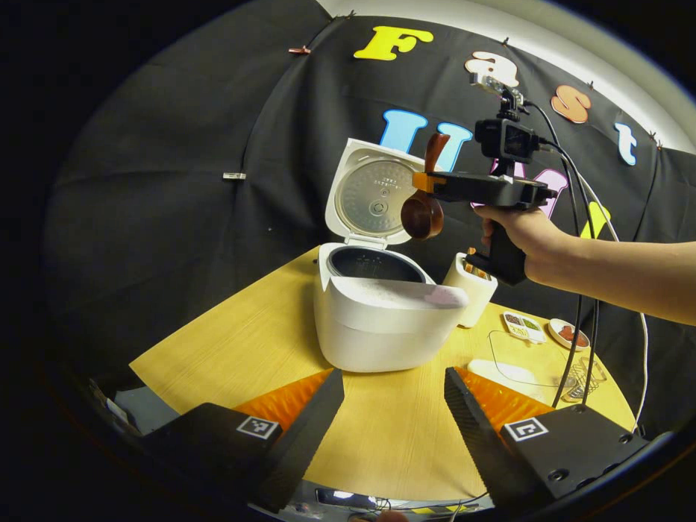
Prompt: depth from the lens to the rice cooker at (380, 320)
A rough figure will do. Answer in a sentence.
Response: From where the picture was taken, the rice cooker at (380, 320) is about 31 centimeters away.

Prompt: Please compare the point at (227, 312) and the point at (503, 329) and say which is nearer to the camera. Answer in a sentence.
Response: In this photo, of the point at (227, 312) and the point at (503, 329), the one closer to the camera is the point at (227, 312).

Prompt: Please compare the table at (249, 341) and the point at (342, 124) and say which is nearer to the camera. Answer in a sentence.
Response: From the camera's viewpoint, the closer of the table at (249, 341) and the point at (342, 124) is the table at (249, 341).

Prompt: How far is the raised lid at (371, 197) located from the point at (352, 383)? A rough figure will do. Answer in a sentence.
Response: The raised lid at (371, 197) and the point at (352, 383) sit about 42 centimeters from each other.

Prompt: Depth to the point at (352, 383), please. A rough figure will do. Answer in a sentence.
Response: In camera coordinates, the point at (352, 383) has a depth of 34 centimeters.

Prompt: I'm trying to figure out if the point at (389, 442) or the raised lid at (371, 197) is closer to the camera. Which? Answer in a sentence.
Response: Of the point at (389, 442) and the raised lid at (371, 197), the one in front from the camera's view is the point at (389, 442).

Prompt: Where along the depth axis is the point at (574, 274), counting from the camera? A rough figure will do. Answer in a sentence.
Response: Along the camera's viewing axis, the point at (574, 274) is 16 centimeters out.

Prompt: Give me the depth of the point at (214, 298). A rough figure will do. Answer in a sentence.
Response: The point at (214, 298) has a depth from the camera of 96 centimeters.

